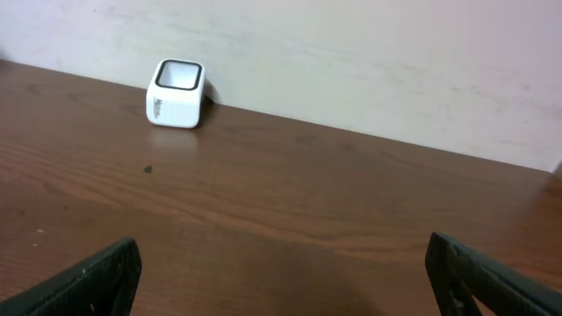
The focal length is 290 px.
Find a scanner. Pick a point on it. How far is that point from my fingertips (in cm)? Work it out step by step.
Where the fingertips would meet: pixel (277, 261), depth ~ 9.5 cm
Scanner: pixel (176, 93), depth ~ 46.1 cm
Forward = object depth - fingertip depth = 46.1 - 9.5 = 36.6 cm
Right of the fingertips ~ -16.4 cm
Down from the fingertips ~ -13.8 cm
Distance = sqrt(forward**2 + right**2 + down**2) = sqrt(36.6**2 + (-16.4)**2 + (-13.8)**2) = 42.4 cm
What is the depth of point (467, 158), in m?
0.578
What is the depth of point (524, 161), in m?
0.595
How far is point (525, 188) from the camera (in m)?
0.508
